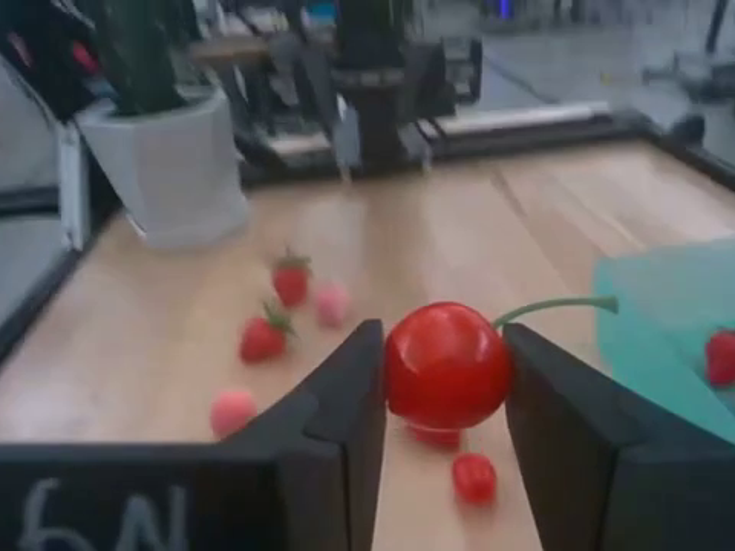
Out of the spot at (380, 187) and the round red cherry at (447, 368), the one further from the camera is the spot at (380, 187).
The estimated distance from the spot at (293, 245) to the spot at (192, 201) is 4.5 in.
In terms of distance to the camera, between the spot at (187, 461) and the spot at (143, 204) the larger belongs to the spot at (143, 204).
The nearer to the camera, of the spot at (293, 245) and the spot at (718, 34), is the spot at (293, 245).
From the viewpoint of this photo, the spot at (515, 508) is 10.4 in away.
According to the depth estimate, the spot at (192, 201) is 20.6 in from the camera.
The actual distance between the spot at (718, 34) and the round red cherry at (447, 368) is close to 187.1 in.
